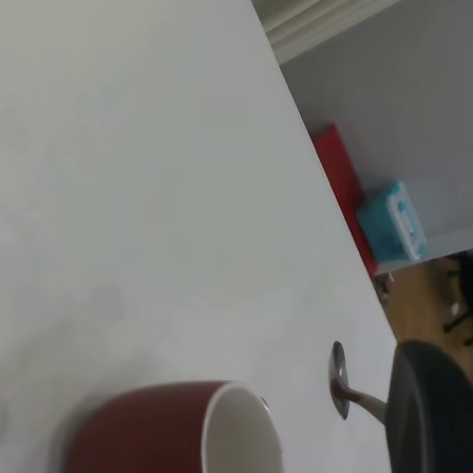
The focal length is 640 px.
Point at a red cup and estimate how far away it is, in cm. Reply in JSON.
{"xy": [187, 434], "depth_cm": 29.3}
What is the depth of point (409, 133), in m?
1.433
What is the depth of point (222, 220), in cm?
55.3
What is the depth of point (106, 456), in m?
0.314
